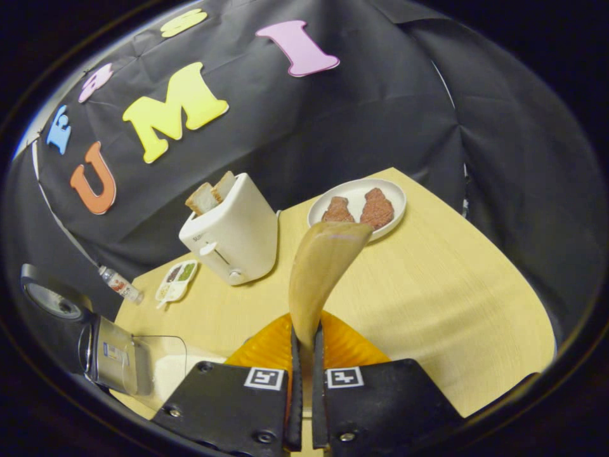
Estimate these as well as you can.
sensor-to-divided seasoning dish at pixel x=174, y=282 distance: 18.2 inches
camera depth of the table at pixel x=453, y=298: 7.3 inches
sensor-to-plate at pixel x=394, y=193 distance: 14.6 inches
farther from lens, the white toaster at pixel x=232, y=235 or pixel x=460, y=280: the white toaster at pixel x=232, y=235
Distance (the plate at pixel x=394, y=193, the divided seasoning dish at pixel x=174, y=282): 23.4 inches
pixel x=432, y=99 → the white toaster at pixel x=232, y=235 length: 30.6 inches
distance the table at pixel x=453, y=298 to pixel x=289, y=223: 15.0 inches
nearest to cam (pixel x=143, y=303|pixel x=241, y=304): pixel x=241, y=304
